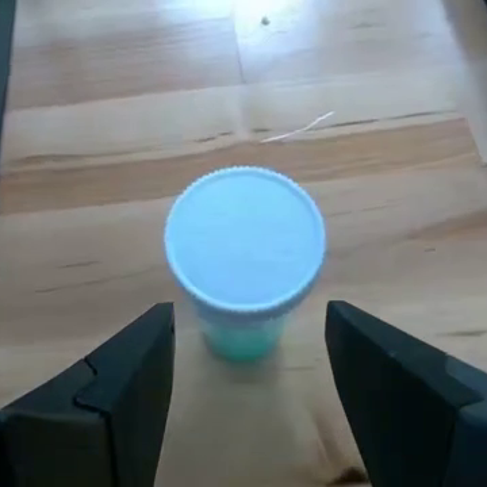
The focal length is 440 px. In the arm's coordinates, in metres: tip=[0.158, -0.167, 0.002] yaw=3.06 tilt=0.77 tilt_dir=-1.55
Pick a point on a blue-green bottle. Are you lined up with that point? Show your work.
Blue-green bottle: pixel (245, 257)
Where the gripper would land if it went straight down: (257, 318)
Gap right in the picture ~ -0.002 m
Gap up in the picture ~ 0.003 m
Picture right, in the arm's axes = (cos(yaw), sin(yaw)) = (cos(3.06), sin(3.06)) = (-0.997, 0.082)
Picture up, in the arm's axes = (-sin(yaw), cos(yaw)) = (-0.082, -0.997)
Move = gap right * picture right + gap up * picture up = -0.002 * (-0.997, 0.082) + 0.003 * (-0.082, -0.997) = (0.002, -0.003) m
New position = tip + move = (0.158, -0.167) + (0.002, -0.003) = (0.160, -0.170) m
Length of the move = sqrt(0.002**2 + (-0.003)**2) = 0.004 m
Lined up (within 0.02 m)? 0.004 < 0.02, so yes
